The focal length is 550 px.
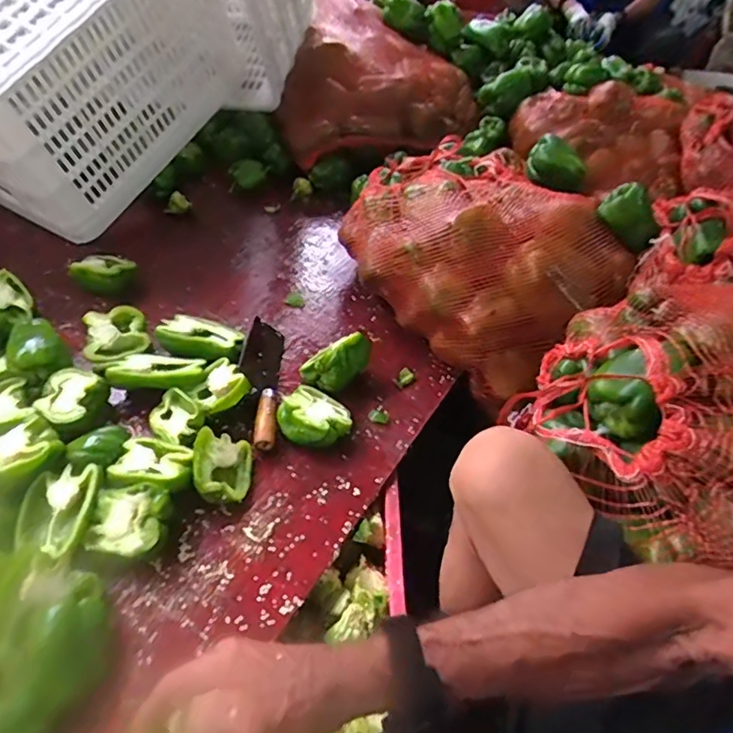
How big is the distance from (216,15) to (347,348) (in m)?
0.68

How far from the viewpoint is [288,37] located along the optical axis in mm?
1044

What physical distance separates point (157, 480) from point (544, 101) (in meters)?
1.10

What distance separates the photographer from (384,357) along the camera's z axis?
0.84m

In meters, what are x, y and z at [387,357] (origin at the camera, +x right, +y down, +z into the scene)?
(0.032, -0.013, 0.837)

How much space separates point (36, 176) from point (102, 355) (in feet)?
1.05

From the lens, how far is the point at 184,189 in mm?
1074

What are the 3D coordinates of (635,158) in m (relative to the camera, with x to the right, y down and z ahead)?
(0.585, -0.453, 1.189)

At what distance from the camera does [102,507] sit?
0.60 m

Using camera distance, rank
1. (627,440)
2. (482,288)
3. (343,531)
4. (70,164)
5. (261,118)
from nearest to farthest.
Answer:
(627,440) < (343,531) < (482,288) < (70,164) < (261,118)

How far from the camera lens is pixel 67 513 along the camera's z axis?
1.965 feet

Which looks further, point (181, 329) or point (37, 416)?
point (181, 329)

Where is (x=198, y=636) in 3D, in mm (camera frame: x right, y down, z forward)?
(-170, 274, 553)

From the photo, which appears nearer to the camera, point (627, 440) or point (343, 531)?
point (627, 440)

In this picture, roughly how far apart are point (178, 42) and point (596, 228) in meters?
0.76

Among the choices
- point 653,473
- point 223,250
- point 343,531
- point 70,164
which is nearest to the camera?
point 653,473

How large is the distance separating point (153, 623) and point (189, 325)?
401 mm

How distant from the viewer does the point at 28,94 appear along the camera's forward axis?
30.44 inches

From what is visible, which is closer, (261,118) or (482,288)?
(482,288)

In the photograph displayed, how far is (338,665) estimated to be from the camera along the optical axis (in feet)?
1.14

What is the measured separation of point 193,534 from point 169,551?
3.0cm

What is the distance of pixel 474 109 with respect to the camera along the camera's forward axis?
3.882 feet

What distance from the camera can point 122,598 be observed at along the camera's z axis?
1.883 feet
